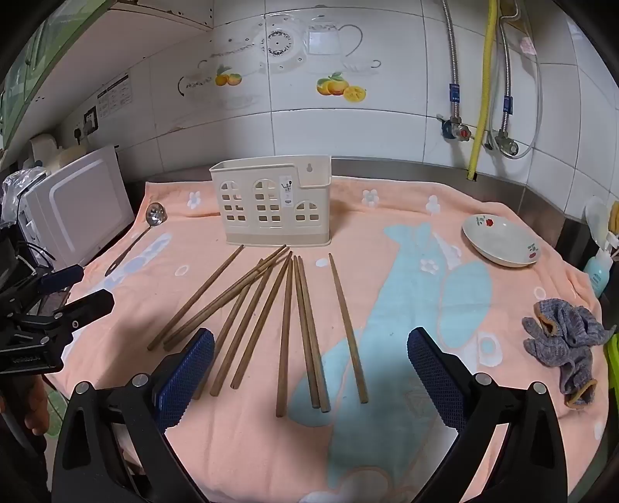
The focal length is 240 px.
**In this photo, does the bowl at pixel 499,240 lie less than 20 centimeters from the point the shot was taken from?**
no

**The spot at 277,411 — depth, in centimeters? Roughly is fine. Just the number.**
19

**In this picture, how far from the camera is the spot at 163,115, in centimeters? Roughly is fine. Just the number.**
43

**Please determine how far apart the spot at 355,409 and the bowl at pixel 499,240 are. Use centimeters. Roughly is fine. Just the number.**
44

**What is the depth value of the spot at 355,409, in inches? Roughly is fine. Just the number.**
7

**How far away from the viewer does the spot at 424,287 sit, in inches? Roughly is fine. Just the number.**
12

